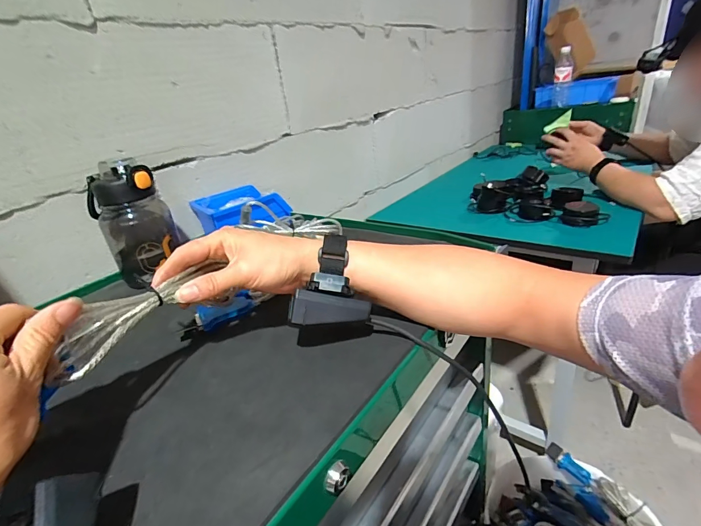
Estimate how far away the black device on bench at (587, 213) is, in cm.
81.4
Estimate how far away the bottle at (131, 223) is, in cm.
51.5
